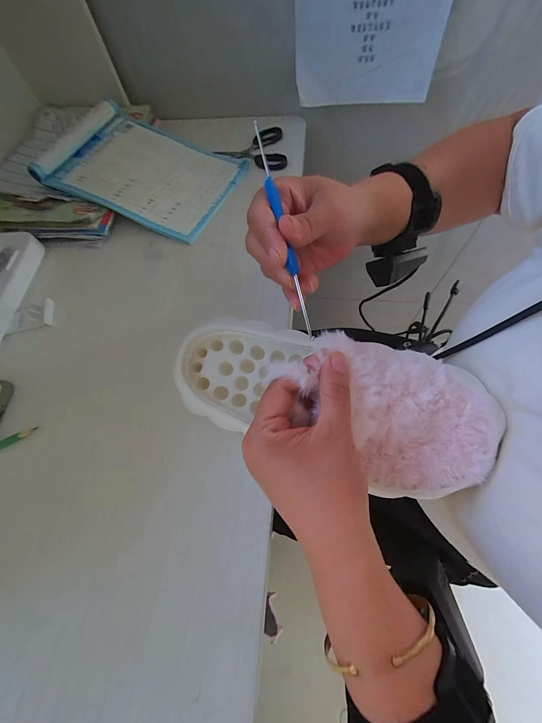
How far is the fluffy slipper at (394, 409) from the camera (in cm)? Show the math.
Edge pixels: (181, 344), (494, 461)
Actual size across the line of sight ≈ 25.8 cm
Size in the image = √((494 - 181)² + (461 - 344)²) = 334 px
Focal length ≈ 280 px
Depth = focal length · actual size / size in the image = 280 · 25.8 / 334 = 21.6 cm
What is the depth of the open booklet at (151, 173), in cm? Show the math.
Edge pixels: (61, 136), (219, 206)
Actual size across the line of sight ≈ 26.7 cm
Size in the image = √((219 - 61)² + (206 - 136)²) = 173 px
Depth = focal length · actual size / size in the image = 280 · 26.7 / 173 = 43.2 cm
